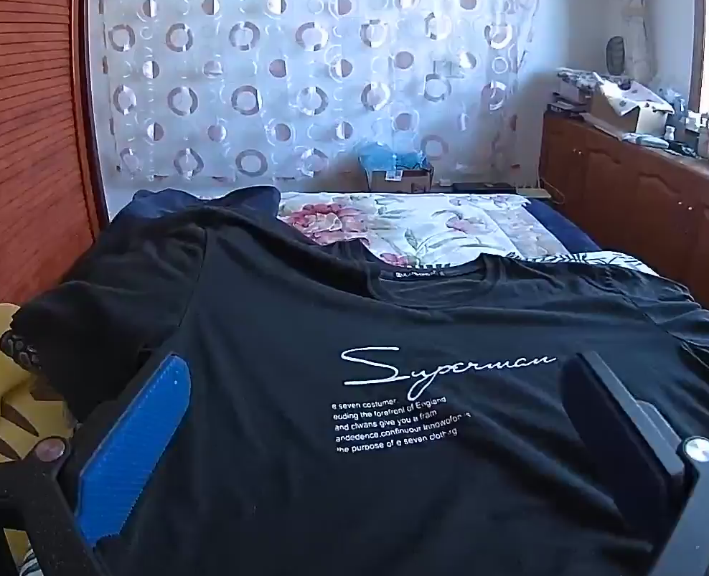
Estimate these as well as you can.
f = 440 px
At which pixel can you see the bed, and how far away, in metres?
<442, 217>, 1.39 metres
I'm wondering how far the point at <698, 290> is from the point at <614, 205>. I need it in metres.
0.57
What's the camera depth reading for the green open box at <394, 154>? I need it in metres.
not in the image
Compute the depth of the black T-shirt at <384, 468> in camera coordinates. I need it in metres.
0.28
